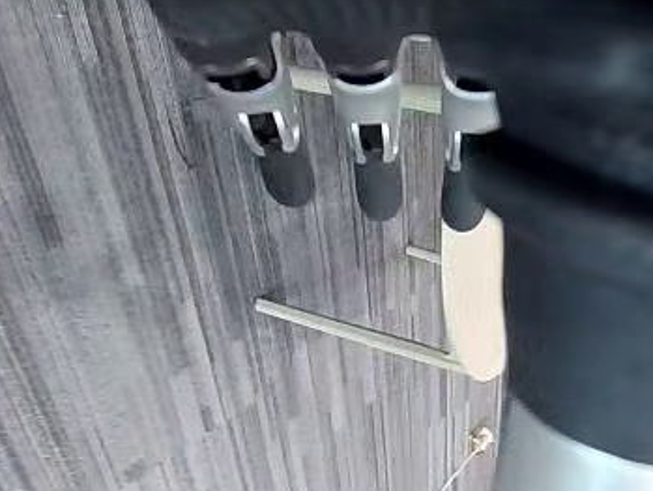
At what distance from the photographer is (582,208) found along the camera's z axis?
58 mm

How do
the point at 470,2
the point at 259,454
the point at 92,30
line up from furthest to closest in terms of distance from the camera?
the point at 259,454 → the point at 92,30 → the point at 470,2

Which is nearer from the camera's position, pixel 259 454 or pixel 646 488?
pixel 646 488

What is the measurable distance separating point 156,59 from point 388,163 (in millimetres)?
661

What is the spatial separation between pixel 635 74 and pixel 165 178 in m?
0.783

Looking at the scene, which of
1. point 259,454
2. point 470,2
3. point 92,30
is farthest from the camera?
point 259,454

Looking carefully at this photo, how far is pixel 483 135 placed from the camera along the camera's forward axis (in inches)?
2.77

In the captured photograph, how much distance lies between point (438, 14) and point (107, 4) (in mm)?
722

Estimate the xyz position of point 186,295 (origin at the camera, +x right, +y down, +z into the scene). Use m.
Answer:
(-0.192, 0.073, 0.852)

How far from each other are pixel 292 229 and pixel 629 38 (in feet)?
2.972

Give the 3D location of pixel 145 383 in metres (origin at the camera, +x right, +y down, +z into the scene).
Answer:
(-0.247, 0.194, 0.835)

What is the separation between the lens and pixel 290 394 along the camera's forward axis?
3.318ft

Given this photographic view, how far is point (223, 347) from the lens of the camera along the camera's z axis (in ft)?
2.985

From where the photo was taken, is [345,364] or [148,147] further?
[345,364]

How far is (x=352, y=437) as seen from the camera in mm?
1145

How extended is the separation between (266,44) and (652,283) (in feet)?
0.235

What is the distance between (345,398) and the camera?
1.104 m

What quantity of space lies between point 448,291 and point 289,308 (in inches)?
13.69

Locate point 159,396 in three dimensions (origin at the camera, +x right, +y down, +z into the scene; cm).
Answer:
(-23.4, 21.8, 85.3)

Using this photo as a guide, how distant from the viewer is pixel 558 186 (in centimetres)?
6.0

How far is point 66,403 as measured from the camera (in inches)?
30.26

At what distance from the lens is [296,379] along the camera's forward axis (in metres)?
1.015

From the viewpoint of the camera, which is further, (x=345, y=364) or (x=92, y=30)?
(x=345, y=364)
